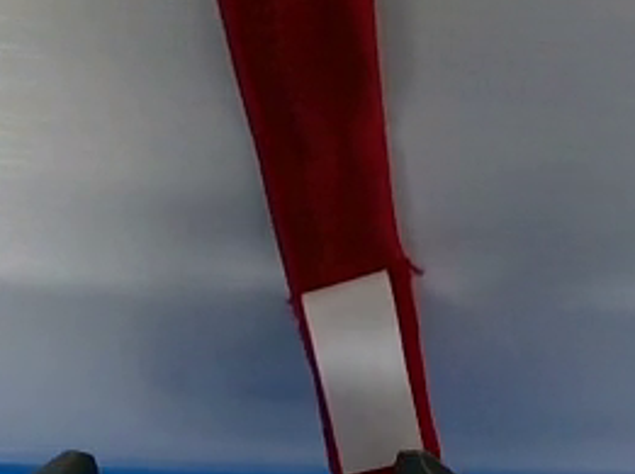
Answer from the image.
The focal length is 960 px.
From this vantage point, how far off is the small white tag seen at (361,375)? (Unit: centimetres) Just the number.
15
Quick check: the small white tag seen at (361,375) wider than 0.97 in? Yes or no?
no
